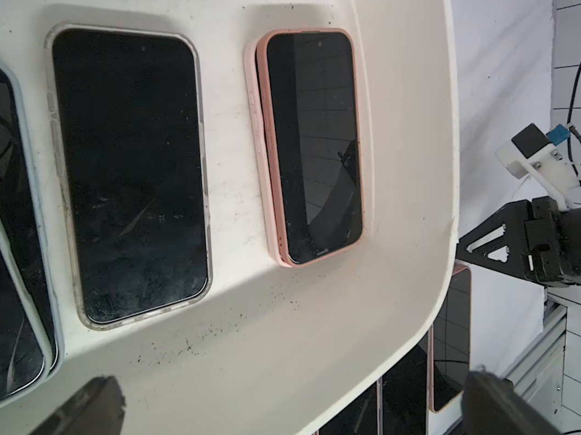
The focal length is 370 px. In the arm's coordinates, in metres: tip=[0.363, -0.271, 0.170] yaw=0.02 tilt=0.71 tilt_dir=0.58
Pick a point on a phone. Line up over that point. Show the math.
Phone: at (301, 73)
Spot straight below the gripper: (134, 252)
Error right in the image ≈ 0.110 m
Error up in the image ≈ 0.100 m
Image right, in the arm's axes = (cos(yaw), sin(yaw)) = (cos(0.02), sin(0.02)) = (1.000, 0.020)
Image up, in the arm's axes = (-sin(yaw), cos(yaw)) = (-0.020, 1.000)
Move = error right × image right + error up × image up = 0.110 × (1.000, 0.020) + 0.100 × (-0.020, 1.000) = (0.108, 0.102) m
Goal = tip + move = (0.363, -0.271) + (0.108, 0.102) = (0.471, -0.169) m
Length of the move = √(0.108² + 0.102²) = 0.149 m
Lined up already (within 0.02 m)? 0.149 ≥ 0.02, so no
